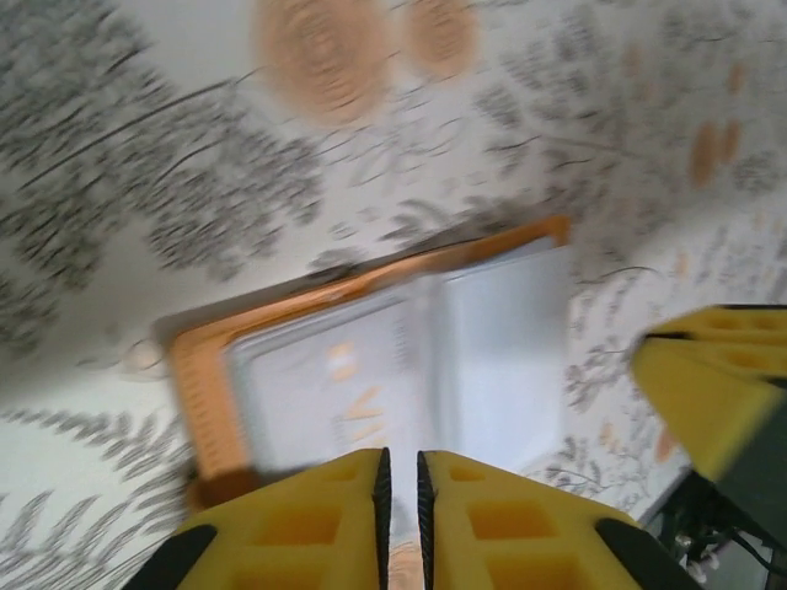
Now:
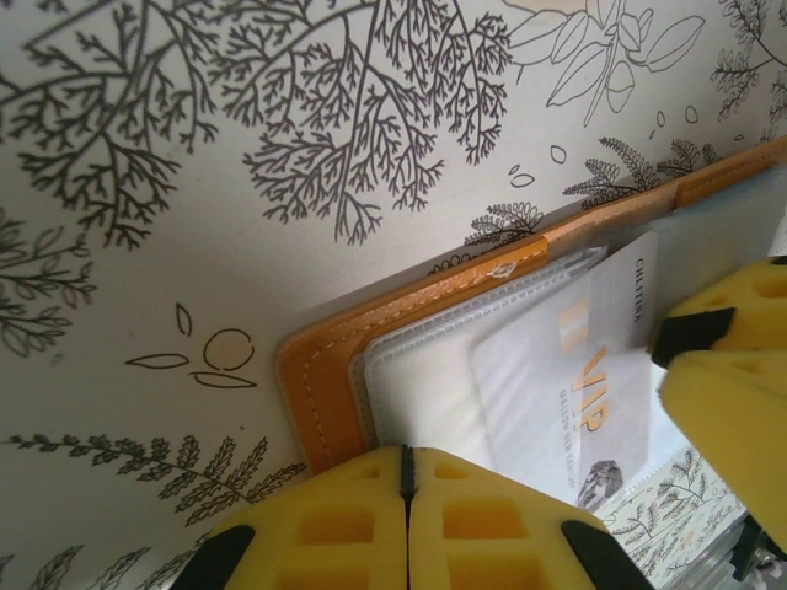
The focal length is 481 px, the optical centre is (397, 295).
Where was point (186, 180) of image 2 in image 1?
[107, 252]
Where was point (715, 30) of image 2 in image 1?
[478, 124]
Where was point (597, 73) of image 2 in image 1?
[387, 161]
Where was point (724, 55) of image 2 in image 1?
[493, 138]
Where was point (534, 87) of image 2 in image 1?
[339, 176]
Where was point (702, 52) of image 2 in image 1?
[472, 138]
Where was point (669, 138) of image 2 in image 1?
[460, 195]
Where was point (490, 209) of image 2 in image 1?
[322, 254]
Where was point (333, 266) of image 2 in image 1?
[210, 298]
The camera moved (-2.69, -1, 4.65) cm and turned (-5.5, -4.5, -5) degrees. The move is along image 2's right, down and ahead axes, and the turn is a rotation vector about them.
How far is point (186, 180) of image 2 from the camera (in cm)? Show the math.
Same point in image 1: (107, 252)
Lens distortion: small
Without the rotation = (107, 252) rotated by (5.5, 4.5, 5) degrees = (159, 185)
Shift in x = 159 - 186 = -27 px
Pixels from centre = 159 - 397 = -238 px
Depth = (focal length × move right - pixels from centre × move ahead) / shift = (481 × (-2.69) - (-238) × 4.65) / (-27) = (-1293.89 - (-1106.7)) / (-27) = -187.19 / (-27) = 6.9 cm
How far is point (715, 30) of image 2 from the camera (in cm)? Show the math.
Same point in image 1: (478, 124)
Lens distortion: small
Without the rotation = (478, 124) rotated by (5.5, 4.5, 5) degrees = (539, 76)
Shift in x = 539 - 715 = -176 px
Pixels from centre = 539 - 397 = 142 px
Depth = (focal length × move right - pixels from centre × move ahead) / shift = (481 × (-2.69) - 142 × 4.65) / (-176) = (-1293.89 - 660.3) / (-176) = -1954.19 / (-176) = 11.1 cm
